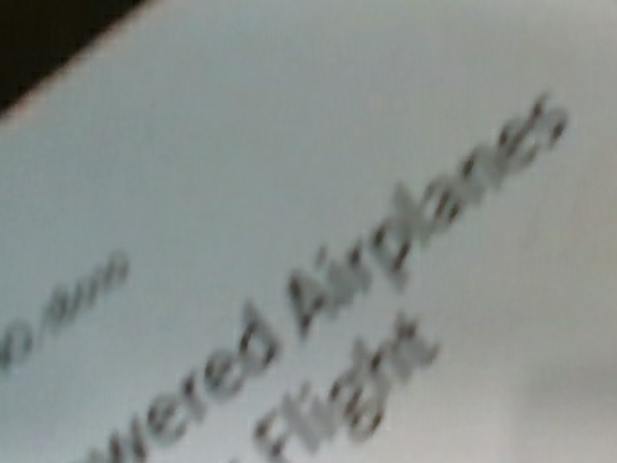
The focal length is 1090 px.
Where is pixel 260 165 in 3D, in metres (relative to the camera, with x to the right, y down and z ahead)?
(-0.005, -0.007, 0.111)

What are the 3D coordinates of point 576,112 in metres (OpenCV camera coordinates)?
(0.027, -0.012, 0.107)

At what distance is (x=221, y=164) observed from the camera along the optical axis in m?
0.112

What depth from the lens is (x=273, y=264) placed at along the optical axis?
11.2cm

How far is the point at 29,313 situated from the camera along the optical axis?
0.376 ft

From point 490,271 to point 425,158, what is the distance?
0.52 inches

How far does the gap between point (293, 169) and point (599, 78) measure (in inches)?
1.27

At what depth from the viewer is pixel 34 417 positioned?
0.377 ft

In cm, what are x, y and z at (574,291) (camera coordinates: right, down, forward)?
(2.7, 0.6, 10.8)

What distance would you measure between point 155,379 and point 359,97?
0.035 metres

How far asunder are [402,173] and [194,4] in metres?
0.027

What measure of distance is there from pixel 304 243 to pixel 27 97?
3.8 cm

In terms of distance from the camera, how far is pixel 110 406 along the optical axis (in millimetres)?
114

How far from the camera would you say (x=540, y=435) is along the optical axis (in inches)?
4.30

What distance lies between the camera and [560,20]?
0.352ft

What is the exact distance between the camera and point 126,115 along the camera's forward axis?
4.45 inches

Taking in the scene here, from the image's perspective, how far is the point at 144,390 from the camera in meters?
0.113
